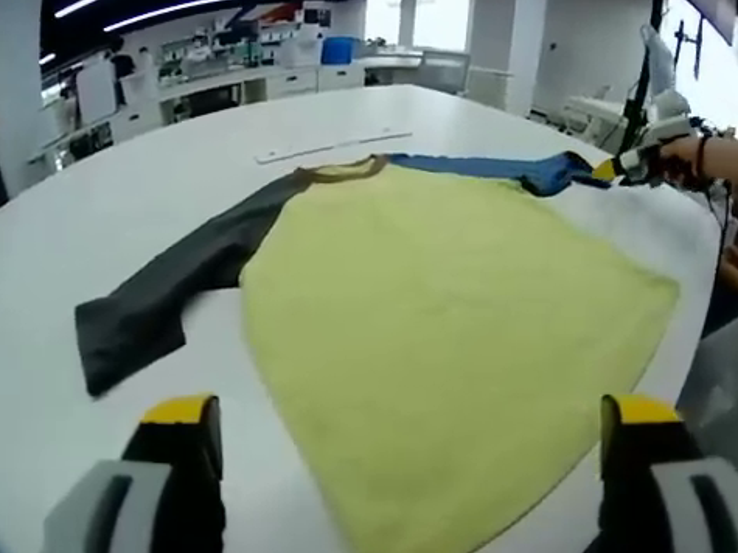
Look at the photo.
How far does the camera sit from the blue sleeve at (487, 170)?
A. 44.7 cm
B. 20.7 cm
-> A
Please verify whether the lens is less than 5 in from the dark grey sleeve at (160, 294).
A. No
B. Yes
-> A
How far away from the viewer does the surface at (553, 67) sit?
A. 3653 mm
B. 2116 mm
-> A
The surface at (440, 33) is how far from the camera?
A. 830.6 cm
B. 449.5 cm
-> B
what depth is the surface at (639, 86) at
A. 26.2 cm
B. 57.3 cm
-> B
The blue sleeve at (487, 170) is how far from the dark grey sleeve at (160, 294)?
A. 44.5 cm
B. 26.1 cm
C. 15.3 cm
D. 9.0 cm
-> A
